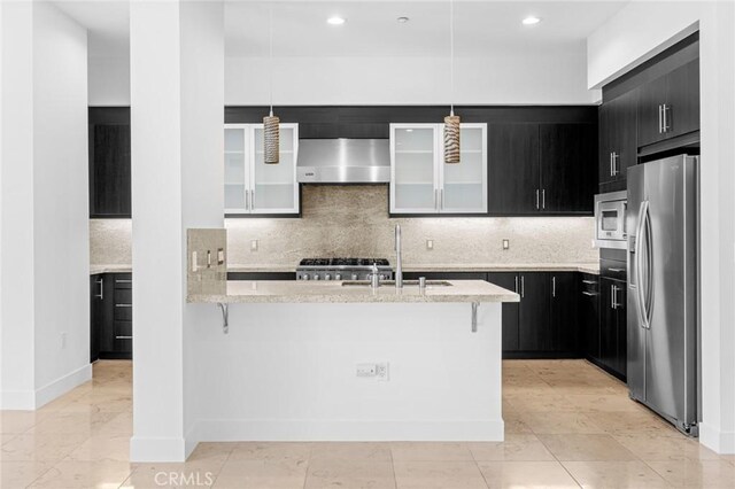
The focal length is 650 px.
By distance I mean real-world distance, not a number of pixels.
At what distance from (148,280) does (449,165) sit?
360 centimetres

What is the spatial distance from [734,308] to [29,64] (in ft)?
15.7

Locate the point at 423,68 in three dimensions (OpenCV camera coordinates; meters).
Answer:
(0.54, -1.71, 6.30)

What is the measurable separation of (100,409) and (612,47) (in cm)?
471

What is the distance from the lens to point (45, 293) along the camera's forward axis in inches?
185

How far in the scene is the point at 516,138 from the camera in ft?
20.9

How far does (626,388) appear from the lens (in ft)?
16.7

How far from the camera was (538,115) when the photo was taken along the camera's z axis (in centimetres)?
636

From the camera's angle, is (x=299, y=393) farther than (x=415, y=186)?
No

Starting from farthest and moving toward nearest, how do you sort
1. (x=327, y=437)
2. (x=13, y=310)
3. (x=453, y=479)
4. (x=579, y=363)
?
(x=579, y=363) → (x=13, y=310) → (x=327, y=437) → (x=453, y=479)

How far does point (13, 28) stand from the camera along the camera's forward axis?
4.56 metres

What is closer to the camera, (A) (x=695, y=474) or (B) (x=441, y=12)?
(A) (x=695, y=474)

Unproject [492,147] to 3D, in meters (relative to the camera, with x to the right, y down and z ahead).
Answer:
(1.22, -0.95, 6.35)

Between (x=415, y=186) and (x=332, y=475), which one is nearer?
(x=332, y=475)

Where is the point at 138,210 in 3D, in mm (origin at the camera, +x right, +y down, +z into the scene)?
(-1218, -180, 3457)

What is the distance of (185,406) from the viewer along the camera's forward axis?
11.5 feet

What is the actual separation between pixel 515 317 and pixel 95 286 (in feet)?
12.9

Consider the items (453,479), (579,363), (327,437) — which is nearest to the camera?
(453,479)

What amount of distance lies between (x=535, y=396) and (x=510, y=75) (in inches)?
124

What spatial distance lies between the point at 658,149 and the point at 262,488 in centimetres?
349

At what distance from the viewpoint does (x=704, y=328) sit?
12.2 feet

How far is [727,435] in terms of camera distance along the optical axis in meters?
3.56

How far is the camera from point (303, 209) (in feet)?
21.9
